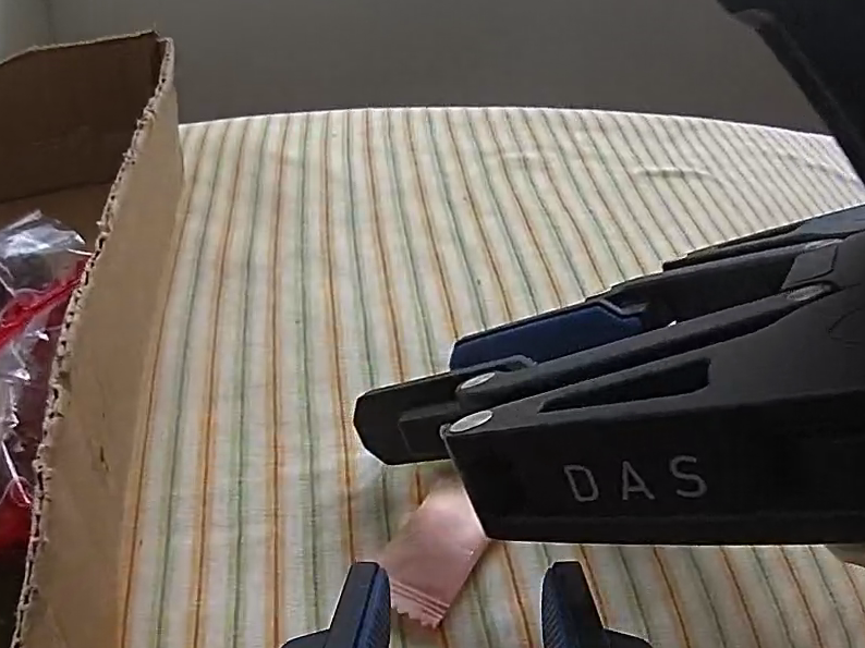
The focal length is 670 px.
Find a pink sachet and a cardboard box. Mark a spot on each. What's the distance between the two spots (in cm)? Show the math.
Pink sachet: pixel (433, 552), depth: about 15.3 cm
Cardboard box: pixel (70, 130), depth: about 22.0 cm
Offset across the image: about 21.1 cm
Depth offset = 22.0 - 15.3 = 6.7 cm
Total distance = sqrt(offset across the image^2 + depth offset^2) = sqrt(21.1^2 + 6.7^2) = 22.1 cm
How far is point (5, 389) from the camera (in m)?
0.123
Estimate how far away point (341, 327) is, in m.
0.202
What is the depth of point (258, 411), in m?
0.178
